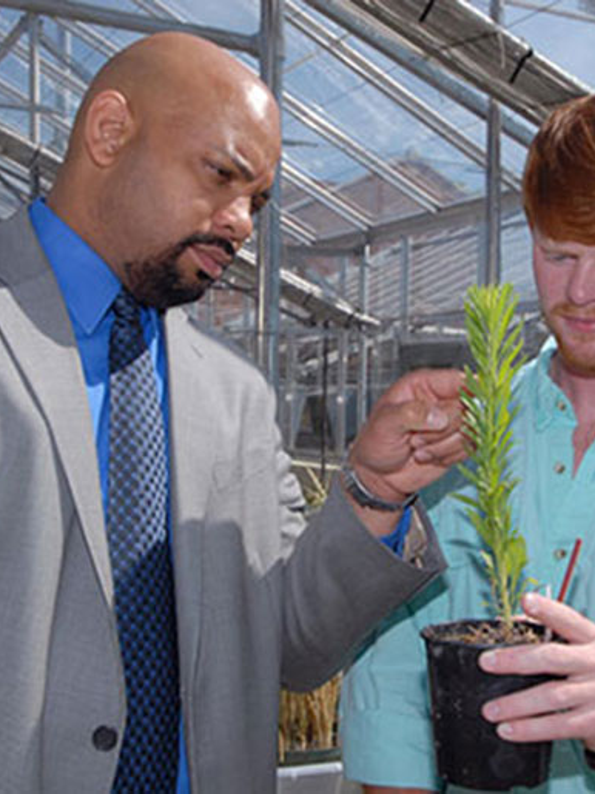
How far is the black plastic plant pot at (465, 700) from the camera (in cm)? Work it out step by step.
Edge pixels: (490, 619), (490, 793)
Physical size: about 14.6 cm
Apparent size = 793 - 619 = 174 px
Focal length: about 990 px
Depth = focal length * physical size / apparent size = 990 * 14.6 / 174 = 83.1 cm
